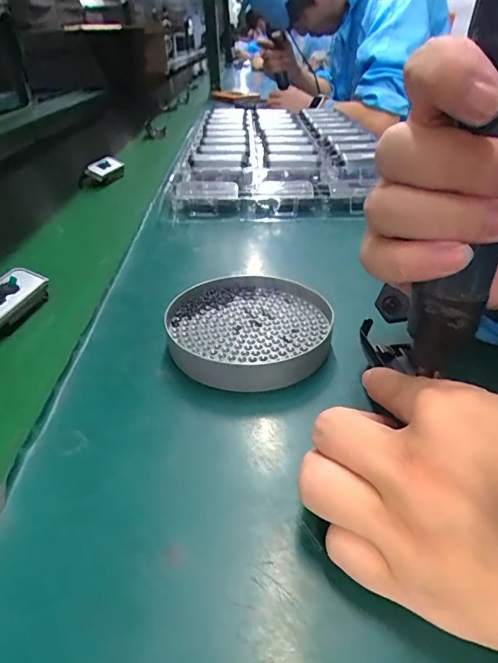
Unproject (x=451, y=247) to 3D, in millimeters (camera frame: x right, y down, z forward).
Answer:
(79, -33, 173)

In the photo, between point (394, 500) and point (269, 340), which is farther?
point (269, 340)

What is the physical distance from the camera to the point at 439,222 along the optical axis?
17.0 cm

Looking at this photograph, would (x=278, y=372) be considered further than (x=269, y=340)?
No

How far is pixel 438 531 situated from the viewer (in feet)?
0.482

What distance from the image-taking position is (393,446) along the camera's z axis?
0.164 meters

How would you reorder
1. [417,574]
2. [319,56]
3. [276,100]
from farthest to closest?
[319,56] > [276,100] > [417,574]

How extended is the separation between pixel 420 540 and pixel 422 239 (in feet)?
0.364

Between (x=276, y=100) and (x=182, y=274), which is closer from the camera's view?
(x=182, y=274)

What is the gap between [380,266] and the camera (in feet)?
0.629

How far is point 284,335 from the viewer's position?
0.299 metres

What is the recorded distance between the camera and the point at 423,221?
0.569 feet

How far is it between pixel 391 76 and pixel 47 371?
0.853 metres

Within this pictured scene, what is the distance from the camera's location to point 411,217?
0.578ft

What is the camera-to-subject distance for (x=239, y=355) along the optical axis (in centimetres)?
28.3

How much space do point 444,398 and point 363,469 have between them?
0.133 ft

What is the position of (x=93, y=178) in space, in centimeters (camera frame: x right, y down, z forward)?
(-24.2, -23.9, 69.0)

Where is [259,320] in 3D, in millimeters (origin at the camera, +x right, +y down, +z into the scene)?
(8, -8, 317)

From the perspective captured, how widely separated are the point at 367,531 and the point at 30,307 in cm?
30.9

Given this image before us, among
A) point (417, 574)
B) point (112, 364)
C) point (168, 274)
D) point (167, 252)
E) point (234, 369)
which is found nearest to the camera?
point (417, 574)

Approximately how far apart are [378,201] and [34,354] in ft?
2.349

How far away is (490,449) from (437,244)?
0.078 m

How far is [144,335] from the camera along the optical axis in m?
0.327
